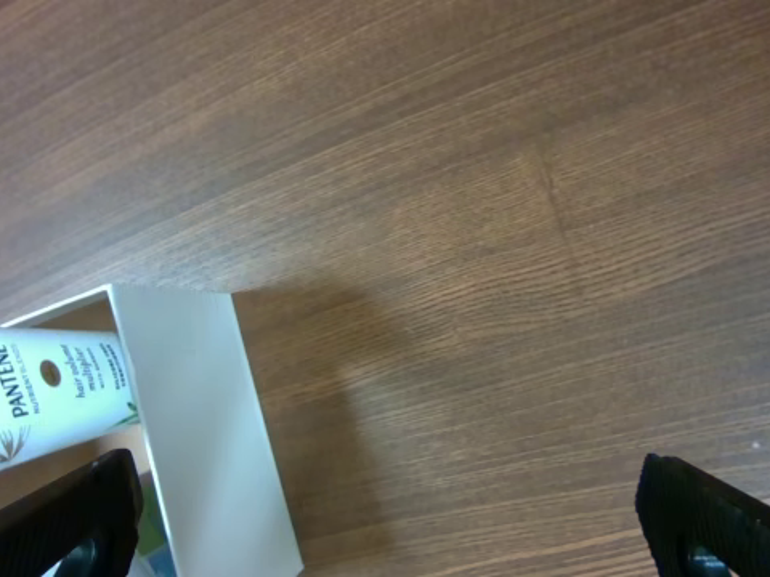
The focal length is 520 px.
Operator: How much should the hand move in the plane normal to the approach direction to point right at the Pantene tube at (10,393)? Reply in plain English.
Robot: To center the Pantene tube at (10,393) on the tool axis, the gripper moves 6.2 inches to the left and 2.1 inches down.
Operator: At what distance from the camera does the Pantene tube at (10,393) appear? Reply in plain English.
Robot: The distance from the camera to the Pantene tube at (10,393) is 8.1 inches.
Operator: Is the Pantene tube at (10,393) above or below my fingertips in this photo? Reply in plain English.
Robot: The Pantene tube at (10,393) appears above the fingertips in the photo.
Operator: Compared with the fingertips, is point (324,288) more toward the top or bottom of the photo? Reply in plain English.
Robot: Point (324,288) is closer to the top edge than the fingertips.
